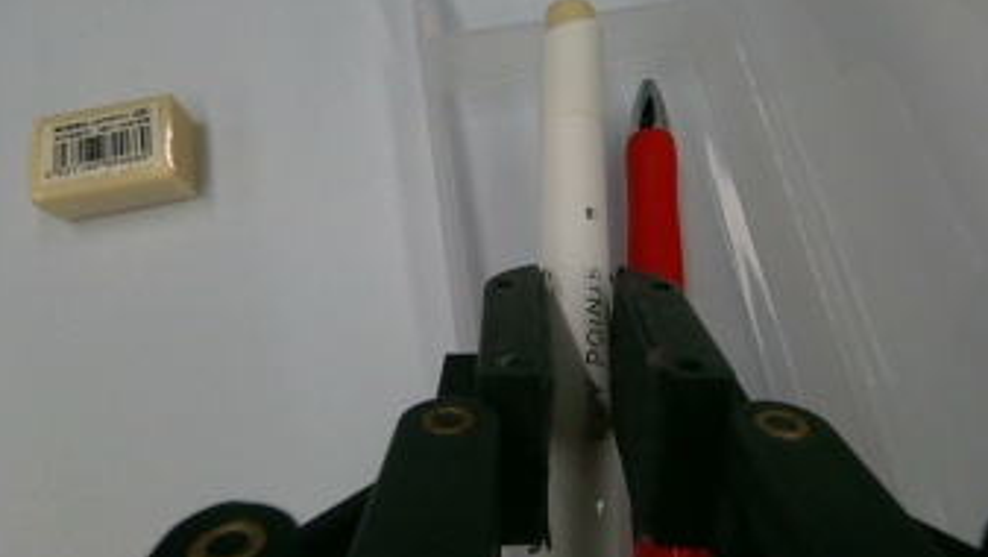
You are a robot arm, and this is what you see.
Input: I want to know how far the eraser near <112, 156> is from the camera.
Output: Around 5.7 inches.
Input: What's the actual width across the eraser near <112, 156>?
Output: Around 1.0 inches.
